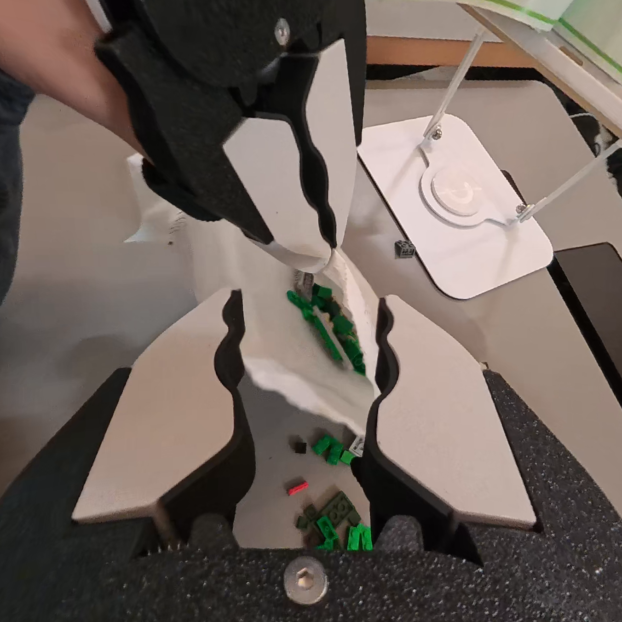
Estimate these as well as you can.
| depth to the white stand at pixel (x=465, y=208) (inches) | 16 |
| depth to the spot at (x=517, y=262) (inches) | 16 |
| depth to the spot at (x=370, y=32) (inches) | 17 |
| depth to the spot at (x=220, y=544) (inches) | 2 |
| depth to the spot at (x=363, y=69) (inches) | 6 |
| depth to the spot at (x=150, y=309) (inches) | 12 |
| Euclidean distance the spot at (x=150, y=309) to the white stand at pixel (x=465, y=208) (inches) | 13 |
